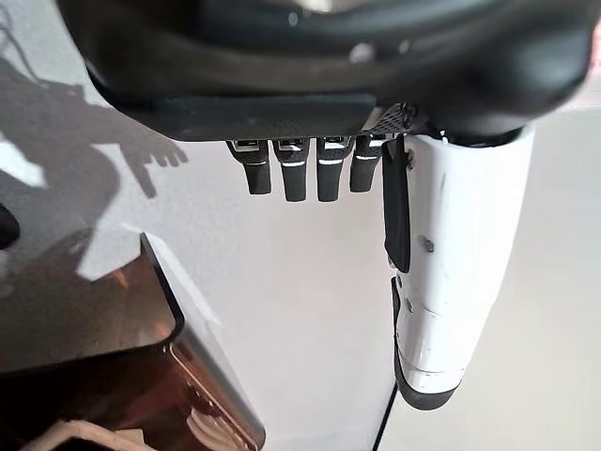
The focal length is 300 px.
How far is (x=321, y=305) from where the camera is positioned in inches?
39.32

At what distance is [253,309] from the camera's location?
815mm

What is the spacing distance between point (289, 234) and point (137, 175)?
406 mm

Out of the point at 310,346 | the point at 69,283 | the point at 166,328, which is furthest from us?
the point at 310,346

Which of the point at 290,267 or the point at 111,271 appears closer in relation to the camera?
the point at 111,271

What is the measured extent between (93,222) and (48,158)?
4.79 inches

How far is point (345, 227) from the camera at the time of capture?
98.3 centimetres

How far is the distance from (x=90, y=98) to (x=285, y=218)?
1.573 ft

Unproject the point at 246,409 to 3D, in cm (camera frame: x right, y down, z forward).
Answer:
(-8.6, 26.3, 41.7)

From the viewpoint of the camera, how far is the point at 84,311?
0.551 m

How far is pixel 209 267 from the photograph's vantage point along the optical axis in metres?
0.701

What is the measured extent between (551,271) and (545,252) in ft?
0.208

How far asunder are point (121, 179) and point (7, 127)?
0.162m

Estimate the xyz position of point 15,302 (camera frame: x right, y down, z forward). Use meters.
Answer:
(-0.480, 0.132, 0.484)

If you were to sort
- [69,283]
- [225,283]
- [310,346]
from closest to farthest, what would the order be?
1. [69,283]
2. [225,283]
3. [310,346]

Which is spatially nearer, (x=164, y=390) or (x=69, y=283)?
(x=164, y=390)

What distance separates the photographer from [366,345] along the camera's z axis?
4.102 feet

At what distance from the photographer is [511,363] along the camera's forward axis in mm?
1049

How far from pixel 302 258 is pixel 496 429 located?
3.163 ft

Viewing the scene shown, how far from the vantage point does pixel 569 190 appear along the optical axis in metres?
0.956

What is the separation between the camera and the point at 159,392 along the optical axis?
35.0cm

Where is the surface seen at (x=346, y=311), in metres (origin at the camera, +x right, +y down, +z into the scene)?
(0.145, 0.333, 1.102)

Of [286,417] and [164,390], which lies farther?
[286,417]
